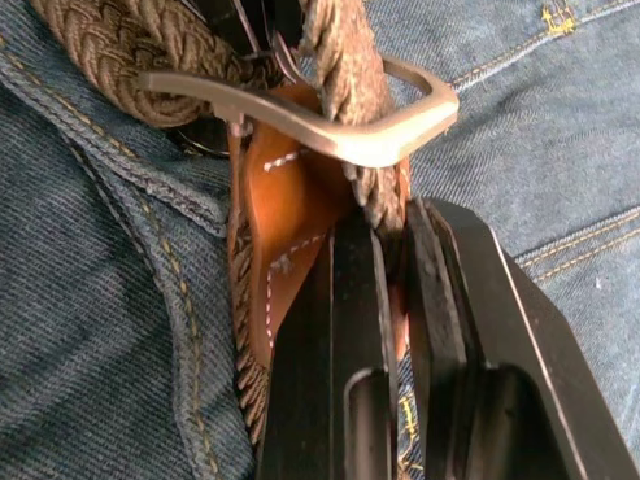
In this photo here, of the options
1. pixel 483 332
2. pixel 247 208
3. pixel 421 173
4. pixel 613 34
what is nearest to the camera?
pixel 483 332

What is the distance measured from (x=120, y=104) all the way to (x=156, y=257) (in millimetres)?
33

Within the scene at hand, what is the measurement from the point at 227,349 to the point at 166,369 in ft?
0.043

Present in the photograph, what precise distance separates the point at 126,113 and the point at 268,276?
0.048 metres

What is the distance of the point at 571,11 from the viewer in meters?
0.192

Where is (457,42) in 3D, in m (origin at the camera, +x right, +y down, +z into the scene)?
(0.045, -0.065, 0.162)

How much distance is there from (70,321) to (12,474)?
0.029 m

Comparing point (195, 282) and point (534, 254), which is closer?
point (195, 282)

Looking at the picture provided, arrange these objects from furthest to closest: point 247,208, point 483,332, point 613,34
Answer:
point 613,34 > point 247,208 > point 483,332

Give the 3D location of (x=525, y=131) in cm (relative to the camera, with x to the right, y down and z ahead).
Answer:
(7.2, -3.8, 17.3)

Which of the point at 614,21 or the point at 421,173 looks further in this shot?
the point at 614,21

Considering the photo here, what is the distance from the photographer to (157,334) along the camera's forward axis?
114 mm

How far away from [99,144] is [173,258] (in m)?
0.028

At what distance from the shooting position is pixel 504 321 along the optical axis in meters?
0.064

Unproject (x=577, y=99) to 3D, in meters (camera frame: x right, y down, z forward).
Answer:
(0.099, -0.054, 0.187)

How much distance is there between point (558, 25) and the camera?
7.38 inches

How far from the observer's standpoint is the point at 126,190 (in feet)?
0.363

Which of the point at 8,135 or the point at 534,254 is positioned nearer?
the point at 8,135

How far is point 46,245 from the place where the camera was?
0.353 ft

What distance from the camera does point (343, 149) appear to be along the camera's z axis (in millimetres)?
71

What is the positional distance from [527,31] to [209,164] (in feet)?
0.435

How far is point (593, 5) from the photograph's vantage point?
199mm

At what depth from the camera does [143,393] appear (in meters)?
0.111
